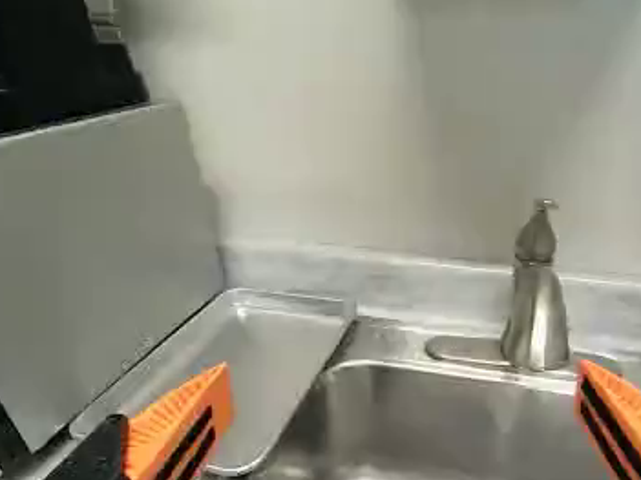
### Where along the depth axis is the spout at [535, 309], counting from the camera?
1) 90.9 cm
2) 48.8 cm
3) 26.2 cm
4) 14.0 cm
2) 48.8 cm

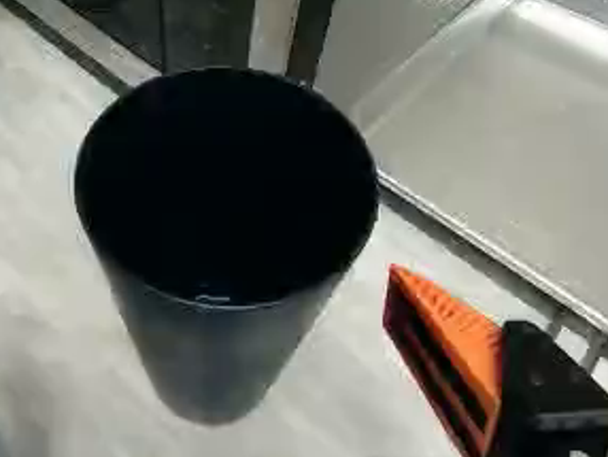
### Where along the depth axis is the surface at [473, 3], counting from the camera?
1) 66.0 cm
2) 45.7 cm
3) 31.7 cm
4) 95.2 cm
2) 45.7 cm

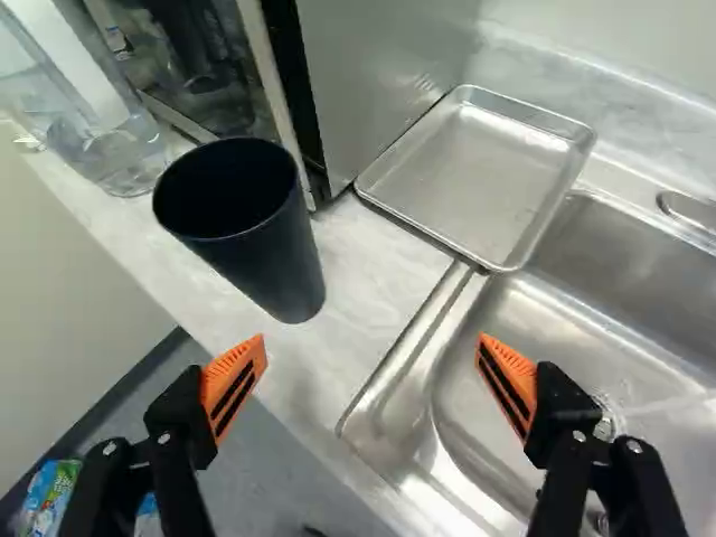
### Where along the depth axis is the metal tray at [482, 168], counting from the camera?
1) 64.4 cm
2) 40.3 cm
2) 40.3 cm

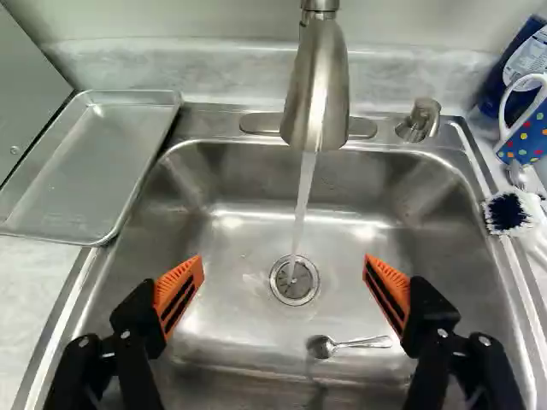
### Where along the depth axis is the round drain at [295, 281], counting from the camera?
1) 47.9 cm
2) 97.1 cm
1) 47.9 cm

